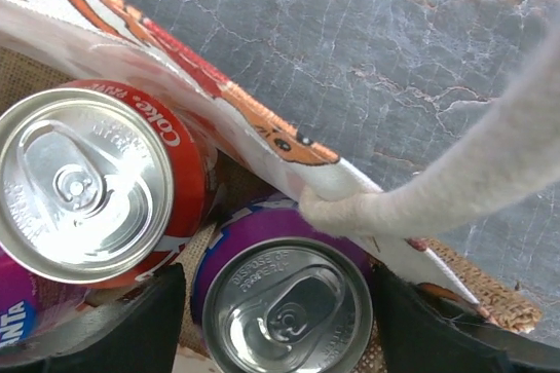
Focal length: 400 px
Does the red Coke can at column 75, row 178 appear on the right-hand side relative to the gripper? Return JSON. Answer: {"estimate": false}
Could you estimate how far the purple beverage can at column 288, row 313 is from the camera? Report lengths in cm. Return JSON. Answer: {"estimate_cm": 12.4}
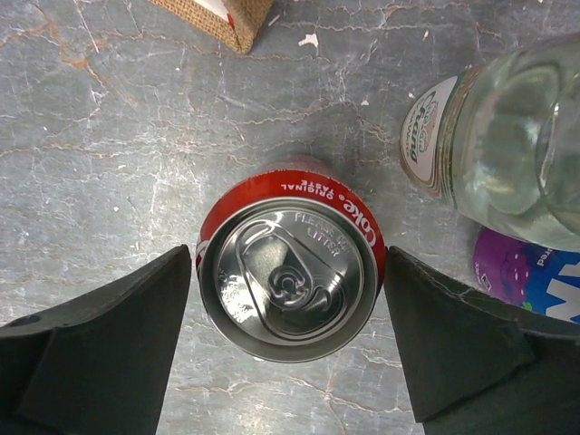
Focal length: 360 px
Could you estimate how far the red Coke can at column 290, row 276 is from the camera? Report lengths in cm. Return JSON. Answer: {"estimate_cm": 11.3}
